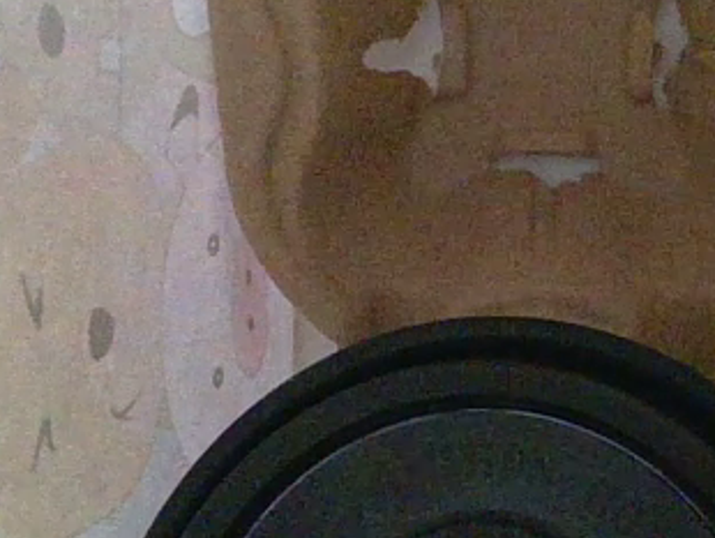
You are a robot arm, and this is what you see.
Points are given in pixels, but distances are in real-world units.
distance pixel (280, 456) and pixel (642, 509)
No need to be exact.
4 cm
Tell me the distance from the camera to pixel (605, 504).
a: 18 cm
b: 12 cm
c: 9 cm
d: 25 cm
c
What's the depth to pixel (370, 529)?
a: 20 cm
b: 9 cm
b
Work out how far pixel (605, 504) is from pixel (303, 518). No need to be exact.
3 cm
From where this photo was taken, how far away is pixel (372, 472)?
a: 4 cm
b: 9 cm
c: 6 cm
b
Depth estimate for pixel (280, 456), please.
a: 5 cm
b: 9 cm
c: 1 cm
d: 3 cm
b
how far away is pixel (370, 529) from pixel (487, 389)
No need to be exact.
2 cm
